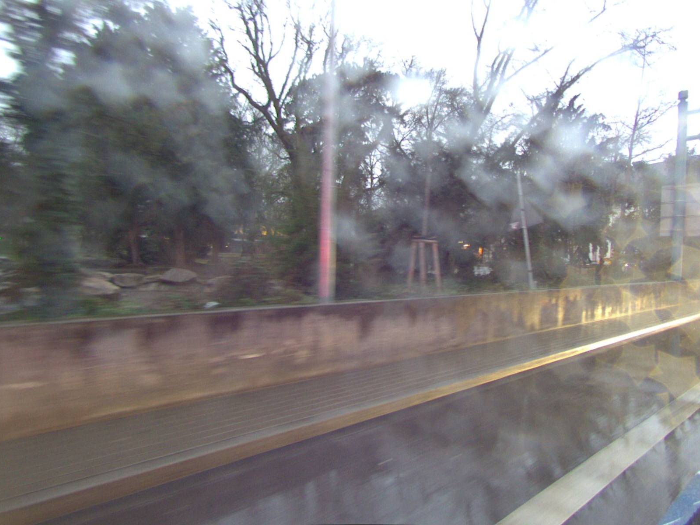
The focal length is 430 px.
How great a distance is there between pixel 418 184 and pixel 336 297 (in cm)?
605

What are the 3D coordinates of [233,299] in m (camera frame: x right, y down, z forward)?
(-1.79, 0.54, 6.78)

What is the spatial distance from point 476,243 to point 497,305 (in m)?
4.67

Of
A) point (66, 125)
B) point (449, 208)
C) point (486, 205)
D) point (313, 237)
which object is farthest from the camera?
point (449, 208)

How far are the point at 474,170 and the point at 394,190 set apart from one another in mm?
3305

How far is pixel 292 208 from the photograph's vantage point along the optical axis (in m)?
9.91

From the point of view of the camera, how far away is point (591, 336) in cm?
777

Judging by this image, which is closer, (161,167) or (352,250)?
(352,250)

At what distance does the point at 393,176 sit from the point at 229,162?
12.9m

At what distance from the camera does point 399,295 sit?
954cm

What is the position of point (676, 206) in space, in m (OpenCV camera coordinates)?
(12.41, -2.05, 16.12)

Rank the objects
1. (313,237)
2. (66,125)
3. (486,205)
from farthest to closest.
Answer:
(486,205) → (313,237) → (66,125)

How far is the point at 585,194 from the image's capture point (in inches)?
855

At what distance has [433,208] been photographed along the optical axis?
1336 centimetres

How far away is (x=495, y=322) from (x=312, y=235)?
4.05m

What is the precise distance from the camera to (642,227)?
21311mm

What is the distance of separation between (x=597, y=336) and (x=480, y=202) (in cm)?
551

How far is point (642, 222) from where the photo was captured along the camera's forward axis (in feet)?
69.1

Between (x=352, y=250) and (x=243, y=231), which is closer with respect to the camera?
(x=352, y=250)

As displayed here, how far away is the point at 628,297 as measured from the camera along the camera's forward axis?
1088 centimetres

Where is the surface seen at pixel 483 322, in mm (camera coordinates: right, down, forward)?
(2132, 917, 6892)

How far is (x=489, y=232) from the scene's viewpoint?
11954 millimetres

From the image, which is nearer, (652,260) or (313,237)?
(313,237)
